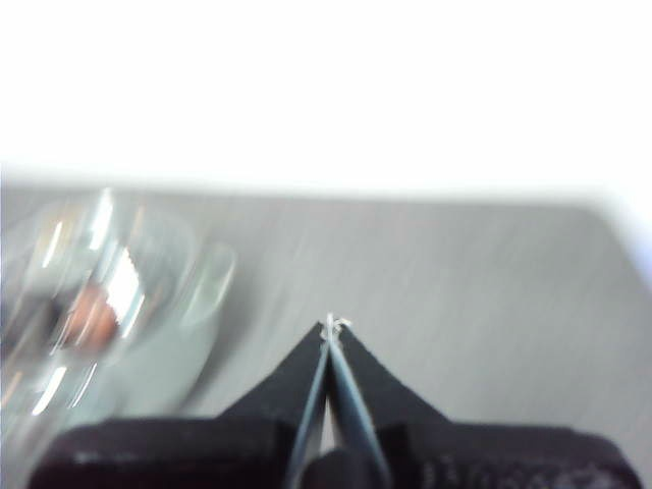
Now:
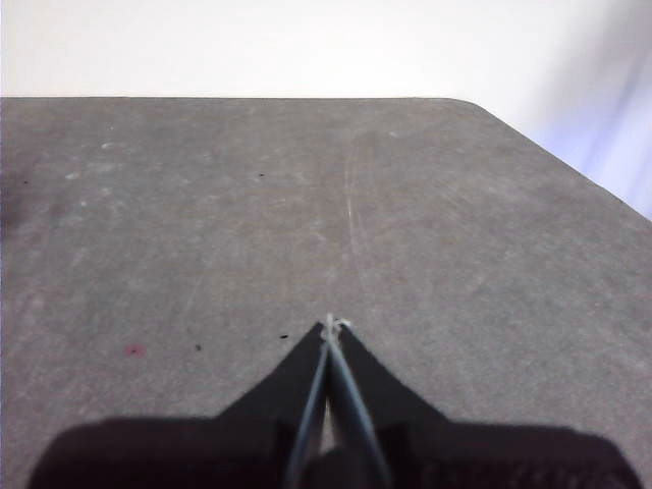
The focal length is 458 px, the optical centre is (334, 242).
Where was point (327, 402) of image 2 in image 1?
on the gripper
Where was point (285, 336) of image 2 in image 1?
hidden
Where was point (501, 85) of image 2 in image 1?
out of view
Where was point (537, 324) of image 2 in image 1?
hidden
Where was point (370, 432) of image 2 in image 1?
on the gripper
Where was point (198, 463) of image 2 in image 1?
on the gripper
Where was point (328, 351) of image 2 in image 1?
on the gripper
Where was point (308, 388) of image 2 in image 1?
on the gripper
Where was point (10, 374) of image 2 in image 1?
hidden
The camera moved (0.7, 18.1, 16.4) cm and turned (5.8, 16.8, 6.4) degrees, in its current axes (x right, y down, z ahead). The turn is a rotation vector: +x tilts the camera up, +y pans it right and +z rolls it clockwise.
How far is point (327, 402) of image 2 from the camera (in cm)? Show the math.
In image 1: it moves with the camera, so can't triangulate
Estimated depth ≈ 12.1 cm
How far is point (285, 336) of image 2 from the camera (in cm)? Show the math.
In image 1: hidden, so can't triangulate
Estimated depth ≈ 29.5 cm
